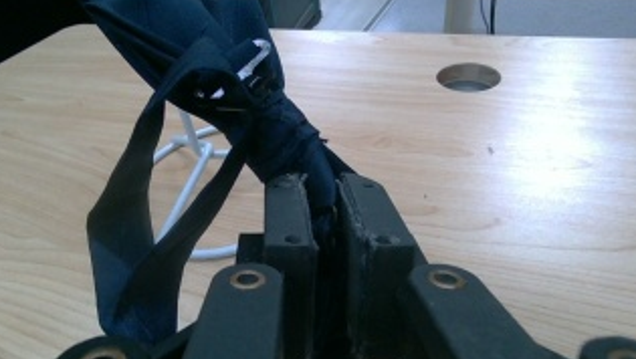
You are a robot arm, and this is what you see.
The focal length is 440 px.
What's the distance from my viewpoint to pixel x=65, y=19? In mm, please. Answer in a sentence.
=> Relative to the camera, pixel x=65, y=19 sits at a depth of 1251 mm.
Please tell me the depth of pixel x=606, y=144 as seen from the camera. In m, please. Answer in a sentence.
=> The distance from the camera to pixel x=606, y=144 is 0.290 m.
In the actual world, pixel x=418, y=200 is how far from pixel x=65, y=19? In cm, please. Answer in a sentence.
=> In the real scene, pixel x=418, y=200 and pixel x=65, y=19 are separated by 136.4 cm, point to point.
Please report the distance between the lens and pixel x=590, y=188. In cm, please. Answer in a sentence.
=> Pixel x=590, y=188 has a depth from the camera of 26.2 cm.
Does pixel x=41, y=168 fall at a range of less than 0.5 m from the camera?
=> Yes.
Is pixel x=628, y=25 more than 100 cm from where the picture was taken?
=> Yes.
